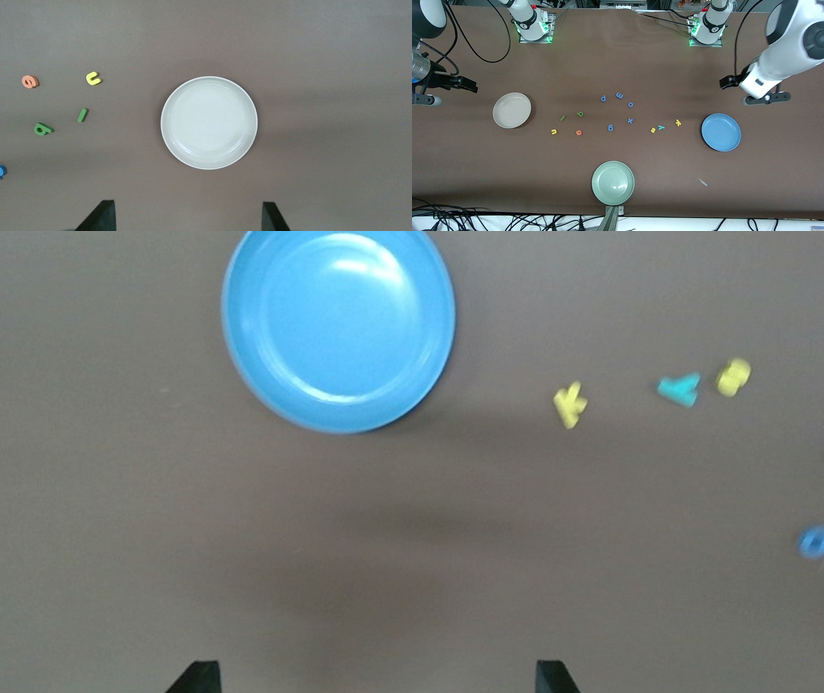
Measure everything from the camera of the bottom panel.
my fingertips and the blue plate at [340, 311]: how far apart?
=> My estimate: 36.4 cm.
